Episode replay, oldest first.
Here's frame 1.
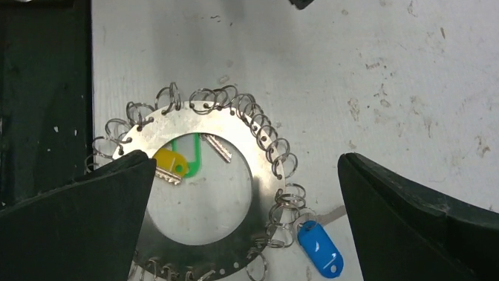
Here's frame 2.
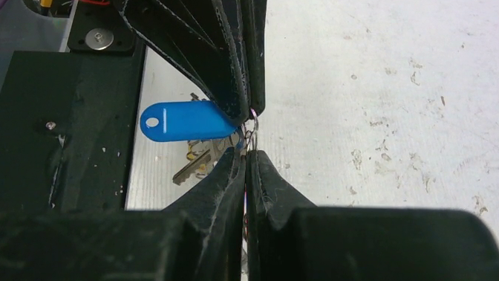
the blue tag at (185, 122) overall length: 43 mm
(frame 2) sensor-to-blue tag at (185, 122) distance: 158 mm
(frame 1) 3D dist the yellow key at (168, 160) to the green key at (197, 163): 23 mm
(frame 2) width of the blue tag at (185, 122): 20 mm
